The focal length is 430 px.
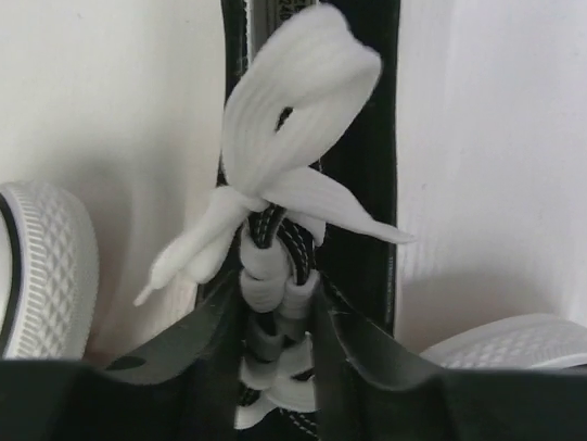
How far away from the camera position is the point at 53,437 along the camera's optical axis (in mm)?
33

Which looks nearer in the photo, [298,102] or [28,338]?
[298,102]

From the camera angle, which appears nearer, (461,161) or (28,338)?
(28,338)

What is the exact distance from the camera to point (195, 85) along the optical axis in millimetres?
182

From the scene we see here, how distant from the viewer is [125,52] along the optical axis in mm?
182

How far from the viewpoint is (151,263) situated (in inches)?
7.48

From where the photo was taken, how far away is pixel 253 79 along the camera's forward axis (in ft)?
0.32

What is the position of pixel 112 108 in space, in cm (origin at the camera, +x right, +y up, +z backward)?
(-8.0, 4.9, -18.5)

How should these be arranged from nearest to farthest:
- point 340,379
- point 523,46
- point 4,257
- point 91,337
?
point 340,379
point 4,257
point 523,46
point 91,337

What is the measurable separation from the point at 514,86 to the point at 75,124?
0.19 meters

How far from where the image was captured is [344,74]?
9.6 centimetres

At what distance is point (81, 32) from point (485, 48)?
172mm

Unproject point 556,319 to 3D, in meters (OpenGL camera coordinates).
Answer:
(0.093, -0.035, -0.150)

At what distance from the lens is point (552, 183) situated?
0.18 m

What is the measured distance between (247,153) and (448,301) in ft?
0.41

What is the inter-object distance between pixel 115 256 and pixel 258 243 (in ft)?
0.35

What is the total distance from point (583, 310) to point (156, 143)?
0.652 feet

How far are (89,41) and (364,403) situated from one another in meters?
0.19

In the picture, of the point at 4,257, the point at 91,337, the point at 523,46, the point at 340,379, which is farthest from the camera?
the point at 91,337

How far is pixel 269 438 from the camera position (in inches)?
5.71

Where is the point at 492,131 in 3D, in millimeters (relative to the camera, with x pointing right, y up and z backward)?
(83, 37, -178)

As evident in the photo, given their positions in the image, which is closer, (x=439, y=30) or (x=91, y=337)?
(x=439, y=30)

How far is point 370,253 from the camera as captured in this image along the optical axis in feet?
0.51
